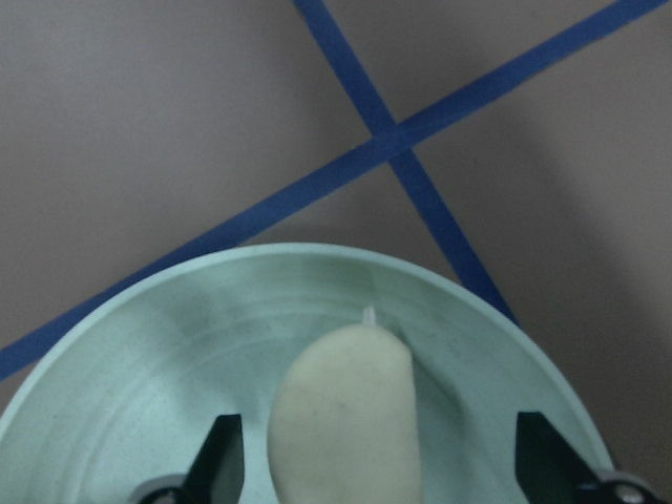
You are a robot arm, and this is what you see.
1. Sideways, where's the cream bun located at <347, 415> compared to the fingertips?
1.0 centimeters to the left
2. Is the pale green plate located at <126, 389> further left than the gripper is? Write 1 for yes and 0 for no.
1
